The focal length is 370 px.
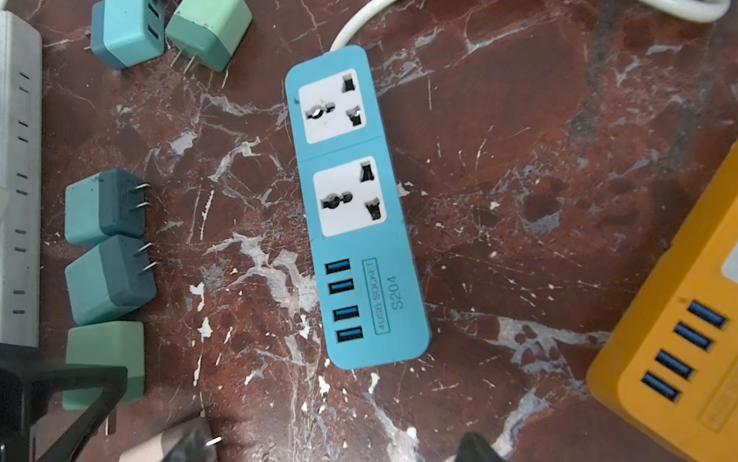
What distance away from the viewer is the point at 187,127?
0.26 meters

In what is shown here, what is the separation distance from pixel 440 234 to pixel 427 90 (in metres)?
0.08

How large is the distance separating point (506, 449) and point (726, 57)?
0.689 ft

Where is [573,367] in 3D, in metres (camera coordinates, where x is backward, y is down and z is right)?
(-0.189, 0.061, 0.096)

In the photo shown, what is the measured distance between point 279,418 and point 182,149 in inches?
7.14

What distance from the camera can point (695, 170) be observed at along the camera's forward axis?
19.9cm

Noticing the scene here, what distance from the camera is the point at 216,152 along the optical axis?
0.25 meters

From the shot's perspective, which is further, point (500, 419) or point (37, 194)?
point (37, 194)

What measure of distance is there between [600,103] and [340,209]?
14.7cm

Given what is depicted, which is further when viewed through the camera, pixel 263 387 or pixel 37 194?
pixel 37 194

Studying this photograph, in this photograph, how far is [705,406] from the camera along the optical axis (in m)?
0.15

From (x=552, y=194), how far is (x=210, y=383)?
21.9cm

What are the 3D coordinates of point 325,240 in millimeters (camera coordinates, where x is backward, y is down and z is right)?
(-190, 5, -23)

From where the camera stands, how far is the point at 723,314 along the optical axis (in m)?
0.16

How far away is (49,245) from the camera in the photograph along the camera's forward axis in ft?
0.85

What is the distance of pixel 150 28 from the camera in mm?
261

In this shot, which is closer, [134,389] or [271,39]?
[134,389]

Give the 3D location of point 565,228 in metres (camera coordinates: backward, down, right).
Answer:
(-0.203, -0.001, 0.098)

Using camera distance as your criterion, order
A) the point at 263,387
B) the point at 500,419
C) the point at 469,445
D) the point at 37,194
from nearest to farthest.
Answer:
the point at 469,445
the point at 500,419
the point at 263,387
the point at 37,194

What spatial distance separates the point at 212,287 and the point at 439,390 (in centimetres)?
14.7

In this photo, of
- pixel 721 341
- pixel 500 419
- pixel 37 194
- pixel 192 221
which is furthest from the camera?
pixel 37 194

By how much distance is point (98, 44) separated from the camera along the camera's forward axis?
0.832 ft

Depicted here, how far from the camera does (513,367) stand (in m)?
0.19
